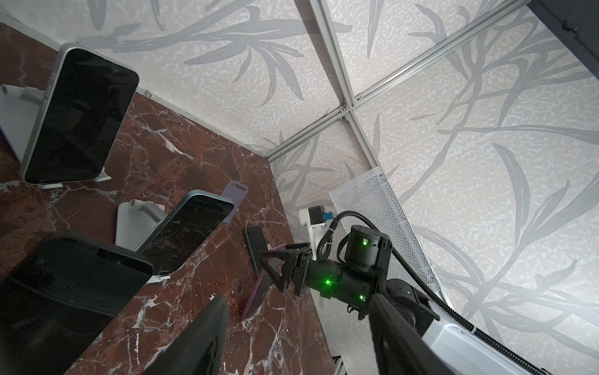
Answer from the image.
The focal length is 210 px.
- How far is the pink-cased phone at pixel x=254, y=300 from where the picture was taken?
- 44.5 cm from the camera.
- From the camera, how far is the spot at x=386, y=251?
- Somewhere near 34.0 cm.
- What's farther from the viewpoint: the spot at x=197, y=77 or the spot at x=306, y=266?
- The spot at x=197, y=77, by depth.
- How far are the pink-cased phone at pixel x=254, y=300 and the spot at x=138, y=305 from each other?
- They're about 22.0 cm apart.
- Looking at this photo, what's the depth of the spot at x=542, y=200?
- It's 56.2 cm away.
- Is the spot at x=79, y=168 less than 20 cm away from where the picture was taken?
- Nope.
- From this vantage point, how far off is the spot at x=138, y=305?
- 27.8 cm, roughly.
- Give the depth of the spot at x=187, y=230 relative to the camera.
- I'd estimate 27.1 cm.
